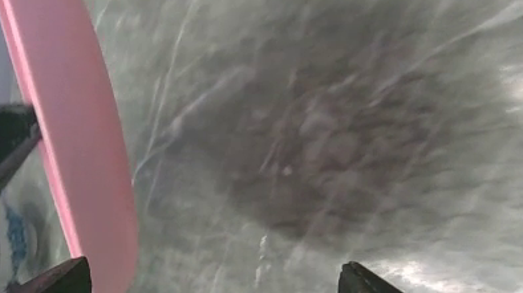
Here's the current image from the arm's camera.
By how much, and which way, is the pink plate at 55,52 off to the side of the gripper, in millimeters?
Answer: 58 millimeters to the left
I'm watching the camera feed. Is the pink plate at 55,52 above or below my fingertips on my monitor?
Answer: above
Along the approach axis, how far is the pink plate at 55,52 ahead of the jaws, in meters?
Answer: roughly 0.082 meters
